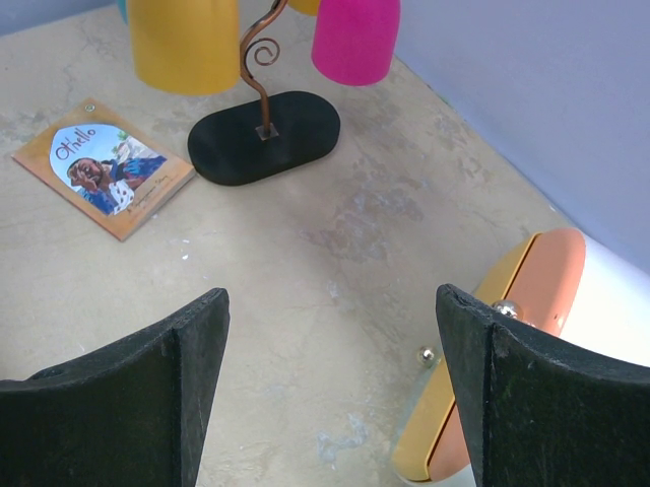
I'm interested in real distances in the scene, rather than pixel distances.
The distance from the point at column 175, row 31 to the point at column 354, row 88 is 41.2 centimetres.
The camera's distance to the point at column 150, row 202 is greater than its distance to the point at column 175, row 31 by 22.6 centimetres.
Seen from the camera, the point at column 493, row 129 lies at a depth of 62.5 centimetres.
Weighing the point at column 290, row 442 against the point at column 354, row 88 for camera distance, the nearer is the point at column 290, row 442.
